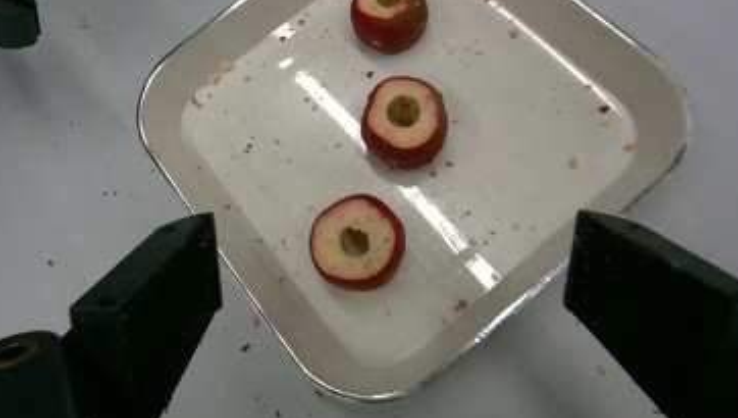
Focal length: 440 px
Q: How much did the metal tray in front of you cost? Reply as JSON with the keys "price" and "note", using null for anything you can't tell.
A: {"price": null, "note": "The photo doesn't show what the tray cost, so I can't tell."}
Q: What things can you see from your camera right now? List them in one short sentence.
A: I can see a shallow metal tray, three round red-skinned pieces with pale tops, scattered crumbs, a pale surface and black gripper parts.
Q: Distance between the surface at (278,282) and the tray at (268,149) please
A: Between the surface at (278,282) and the tray at (268,149), the distance is 0.051 m.
Q: Need depth of the surface at (416,200) from the camera.
A: The distance from the camera to the surface at (416,200) is 0.157 m.
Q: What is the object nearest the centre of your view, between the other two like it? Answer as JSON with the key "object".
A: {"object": "a round, red-skinned piece, pale inside, with a hole in its top"}
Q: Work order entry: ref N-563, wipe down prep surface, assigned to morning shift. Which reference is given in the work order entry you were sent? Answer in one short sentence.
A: The work order reference is N-563.
